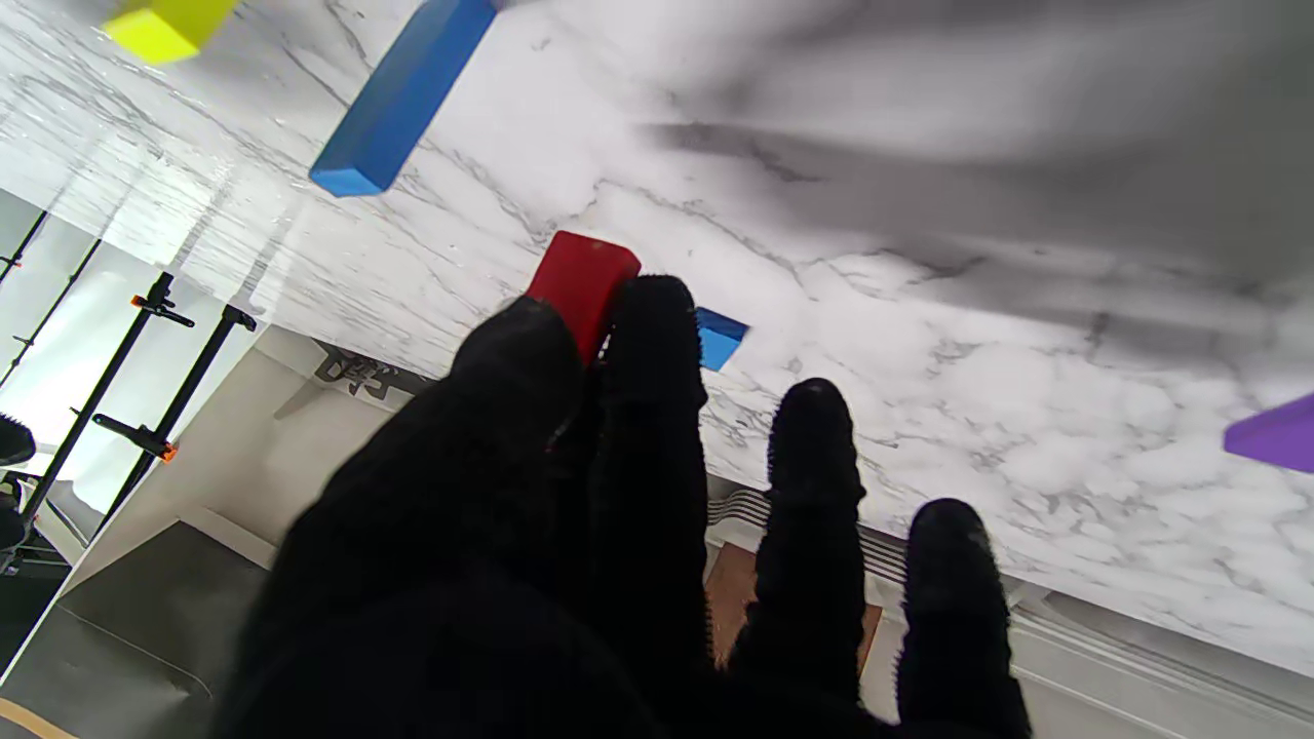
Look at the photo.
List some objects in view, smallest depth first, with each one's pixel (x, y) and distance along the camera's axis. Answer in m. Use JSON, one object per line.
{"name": "blue block", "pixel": [397, 104], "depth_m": 0.099}
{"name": "purple block", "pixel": [1282, 436], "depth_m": 0.126}
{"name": "blue block", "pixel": [720, 336], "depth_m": 0.201}
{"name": "black metal stand", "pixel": [155, 444], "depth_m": 0.847}
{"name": "black metal stand", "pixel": [155, 303], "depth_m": 1.167}

